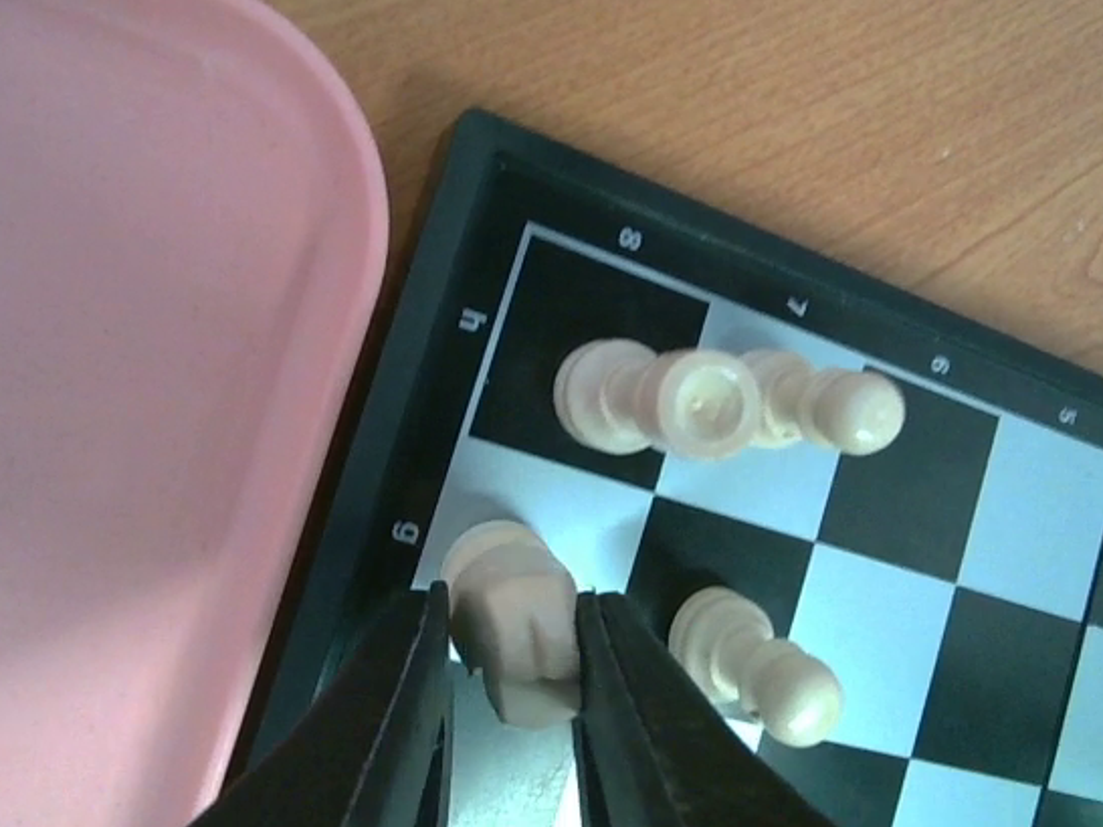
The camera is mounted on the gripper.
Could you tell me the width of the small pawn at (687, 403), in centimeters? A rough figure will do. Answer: 1
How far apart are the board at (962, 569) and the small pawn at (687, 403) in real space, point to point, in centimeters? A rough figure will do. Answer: 8
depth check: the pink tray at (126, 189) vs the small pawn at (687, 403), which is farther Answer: pink tray
